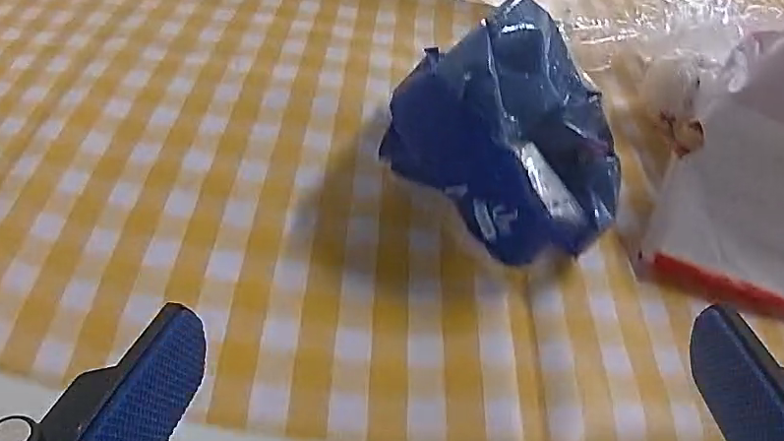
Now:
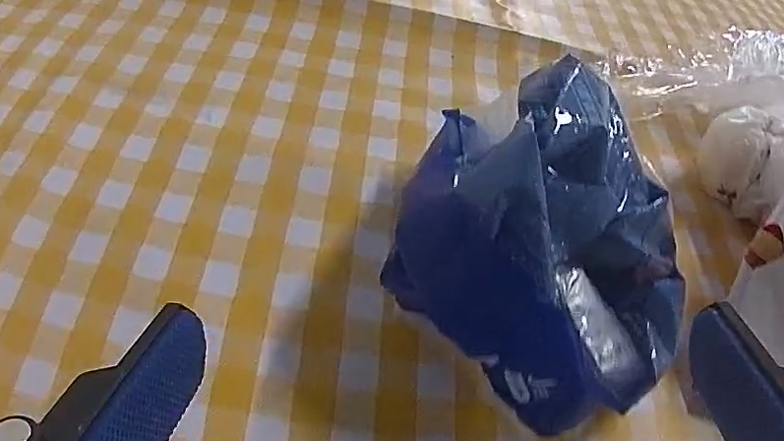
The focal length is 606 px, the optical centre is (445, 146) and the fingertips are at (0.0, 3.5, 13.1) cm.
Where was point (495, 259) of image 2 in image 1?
[460, 114]
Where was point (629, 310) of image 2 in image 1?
[574, 180]
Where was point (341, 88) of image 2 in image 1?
[343, 45]
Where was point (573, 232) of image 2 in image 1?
[523, 111]
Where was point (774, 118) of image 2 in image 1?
[704, 56]
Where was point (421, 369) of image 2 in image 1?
[412, 232]
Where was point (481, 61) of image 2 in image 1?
[458, 26]
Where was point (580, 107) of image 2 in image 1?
[522, 18]
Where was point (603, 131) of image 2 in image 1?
[540, 34]
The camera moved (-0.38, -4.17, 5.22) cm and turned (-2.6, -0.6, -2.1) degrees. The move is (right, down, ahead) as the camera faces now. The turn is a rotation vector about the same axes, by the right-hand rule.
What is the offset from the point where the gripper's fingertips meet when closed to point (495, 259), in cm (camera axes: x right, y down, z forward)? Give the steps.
Match in image 1: (460, 114)
Lens distortion: small
Without the rotation = (460, 114) rotated by (2.6, 0.6, 2.1) degrees = (468, 87)
Disparity in y = 87 - 259 = -172 px
Pixels from centre = 87 - 146 = -59 px
Depth = (focal length * move down - pixels from centre * move ahead) / disparity = (606 * (-4.17) - (-59) * 5.22) / (-172) = (-2527.02 - (-307.98)) / (-172) = -2219.04 / (-172) = 12.9 cm
Right of the camera = (x - centre x) * depth / focal length = (495 - 445) * 12.9 / 606 = 1.1 cm
Down from the camera = (y - centre y) * depth / focal length = (259 - 146) * 12.9 / 606 = 2.4 cm
Offset = (right, down, depth) - fingertips = (1.1, 2.4, 12.9) - (0.0, 3.5, 13.1) = (1.1, -1.1, -0.2) cm
Would closing now pinch that exact spot? maybe
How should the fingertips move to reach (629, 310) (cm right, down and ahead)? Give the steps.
Match in image 1: (574, 180)
Lens distortion: small
Without the rotation = (574, 180) rotated by (2.6, 0.6, 2.1) degrees = (580, 157)
Disparity in y = 157 - 310 = -153 px
Pixels from centre = 157 - 146 = 11 px
Depth = (focal length * move down - pixels from centre * move ahead) / disparity = (606 * (-4.17) - 11 * 5.22) / (-153) = (-2527.02 - 57.42) / (-153) = -2584.44 / (-153) = 16.9 cm
Right of the camera ≈ 5.4 cm
Down from the camera ≈ 4.9 cm
Offset = (right, down, depth) - fingertips = (5.4, 4.9, 16.9) - (0.0, 3.5, 13.1) = (5.4, 1.4, 3.8) cm
Would closing now pinch that exact spot? no
